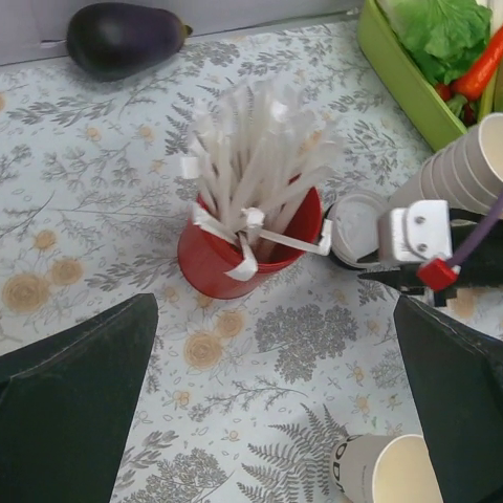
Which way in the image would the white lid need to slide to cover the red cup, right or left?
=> Left
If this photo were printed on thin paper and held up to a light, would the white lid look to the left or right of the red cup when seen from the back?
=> Left
